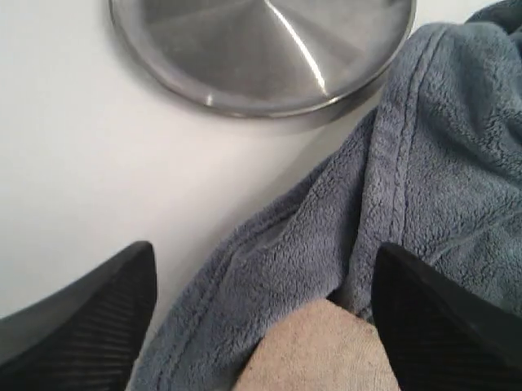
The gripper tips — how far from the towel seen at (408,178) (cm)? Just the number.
14.5
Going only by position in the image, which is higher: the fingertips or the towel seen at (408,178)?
the towel seen at (408,178)
